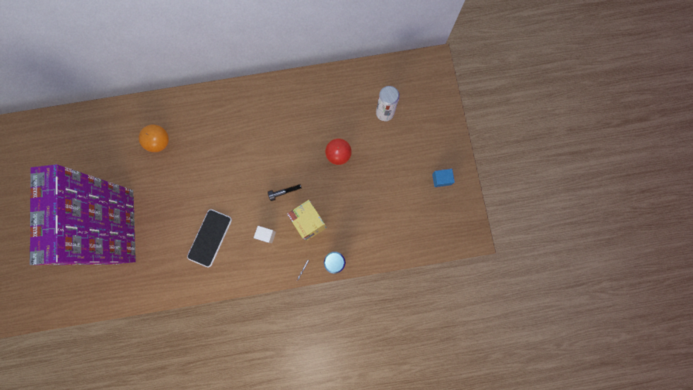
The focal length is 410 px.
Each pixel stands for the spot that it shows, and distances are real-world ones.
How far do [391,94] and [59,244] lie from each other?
82.8 centimetres

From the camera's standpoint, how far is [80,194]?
0.931 m

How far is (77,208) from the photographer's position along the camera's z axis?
0.918 meters

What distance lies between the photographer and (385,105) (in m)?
1.088

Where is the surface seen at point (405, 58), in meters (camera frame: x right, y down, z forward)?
(0.178, -0.410, 1.239)

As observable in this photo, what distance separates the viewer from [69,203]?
89.1cm

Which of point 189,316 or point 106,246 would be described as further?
point 189,316

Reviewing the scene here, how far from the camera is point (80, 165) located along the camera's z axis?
118.8 cm

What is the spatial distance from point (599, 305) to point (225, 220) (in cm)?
166.5

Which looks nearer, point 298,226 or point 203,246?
point 298,226

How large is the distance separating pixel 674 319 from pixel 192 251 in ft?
6.663

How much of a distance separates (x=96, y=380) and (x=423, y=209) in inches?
64.20

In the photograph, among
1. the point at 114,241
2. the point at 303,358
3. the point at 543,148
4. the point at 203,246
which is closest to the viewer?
the point at 114,241

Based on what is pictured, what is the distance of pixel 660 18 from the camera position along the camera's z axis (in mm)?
2057

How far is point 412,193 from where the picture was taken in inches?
46.18

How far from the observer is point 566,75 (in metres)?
2.010

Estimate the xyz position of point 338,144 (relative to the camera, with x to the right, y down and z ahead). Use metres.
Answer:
(-0.022, -0.138, 1.128)

